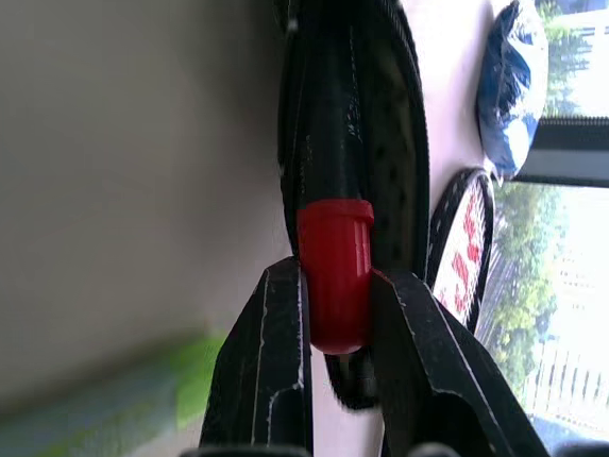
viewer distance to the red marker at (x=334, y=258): 9.2 cm
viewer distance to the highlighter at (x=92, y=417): 11.1 cm
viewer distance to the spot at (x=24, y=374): 9.8 cm
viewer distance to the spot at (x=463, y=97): 38.1 cm
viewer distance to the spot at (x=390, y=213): 12.6 cm
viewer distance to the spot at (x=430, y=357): 6.4 cm
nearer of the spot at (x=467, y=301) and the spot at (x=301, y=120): the spot at (x=301, y=120)
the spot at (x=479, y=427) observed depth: 5.6 cm
